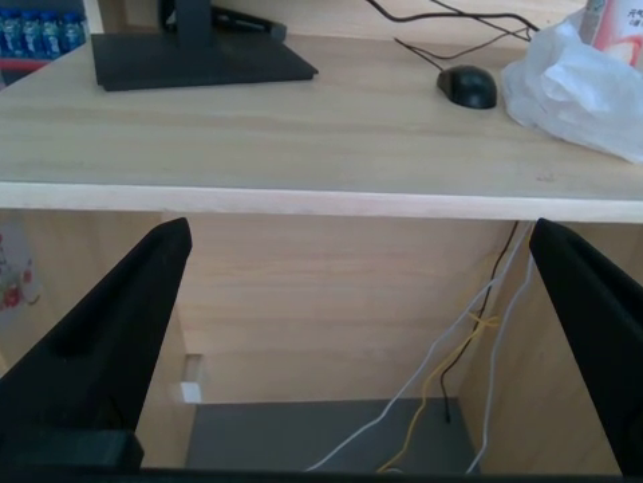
> Answer this for the image: the spot at [642, 271] closer to the camera than the spot at [628, 106]? Reply YES or NO.
NO
> What's the range from the camera to the spot at [42, 294]? Roughly is fine.
475mm
> How far does the spot at [315, 43] lie from the point of view of this shot? Roughly is fine.
622mm
> Figure out whether the spot at [520, 428] or the spot at [276, 452] is nearer the camera.
the spot at [520, 428]
> Can you estimate how far the spot at [520, 428] is from the spot at [42, 294]? Roughly is fine.
906mm
> What's the spatial distance between the spot at [276, 452] and the spot at [642, 271]? Roughly is fine.
882mm
> How much is the distance from the spot at [385, 200] to the spot at [628, 106]? Roughly is fine.
194mm
